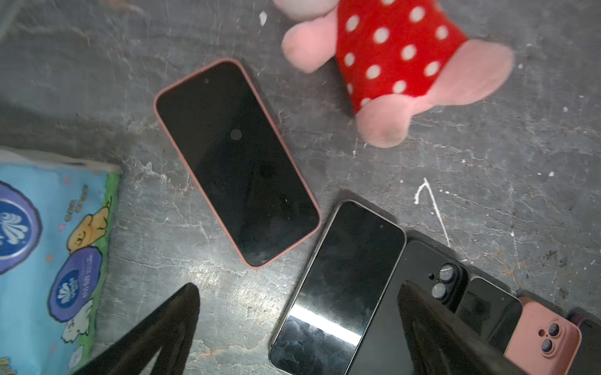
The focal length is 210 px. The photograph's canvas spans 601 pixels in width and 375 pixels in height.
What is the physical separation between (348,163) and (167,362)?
167 millimetres

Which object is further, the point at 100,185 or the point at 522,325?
the point at 522,325

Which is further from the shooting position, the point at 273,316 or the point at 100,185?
the point at 273,316

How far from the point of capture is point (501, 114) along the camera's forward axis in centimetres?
21.8

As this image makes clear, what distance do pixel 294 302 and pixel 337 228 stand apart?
2.74 inches

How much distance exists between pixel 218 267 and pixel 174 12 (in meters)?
0.198

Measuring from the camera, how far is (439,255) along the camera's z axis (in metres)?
0.202

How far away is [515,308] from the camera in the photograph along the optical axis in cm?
21.3

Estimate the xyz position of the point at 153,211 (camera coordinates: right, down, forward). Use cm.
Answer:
(-11.6, 2.4, 16.8)

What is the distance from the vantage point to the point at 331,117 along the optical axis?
0.190m

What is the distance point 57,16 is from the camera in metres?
0.157

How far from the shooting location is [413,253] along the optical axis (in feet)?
0.643

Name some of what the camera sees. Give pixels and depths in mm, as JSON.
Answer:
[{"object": "matte salmon-pink case", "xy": [291, 243], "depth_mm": 177}, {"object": "phone", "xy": [237, 162], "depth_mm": 170}]

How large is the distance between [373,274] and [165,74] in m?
0.237

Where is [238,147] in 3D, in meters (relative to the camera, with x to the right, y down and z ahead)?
(-0.050, -0.024, 0.171)

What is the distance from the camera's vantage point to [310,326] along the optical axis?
18.5 centimetres

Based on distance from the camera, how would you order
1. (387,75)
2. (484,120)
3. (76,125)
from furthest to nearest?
(484,120) → (76,125) → (387,75)

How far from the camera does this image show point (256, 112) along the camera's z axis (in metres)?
0.173
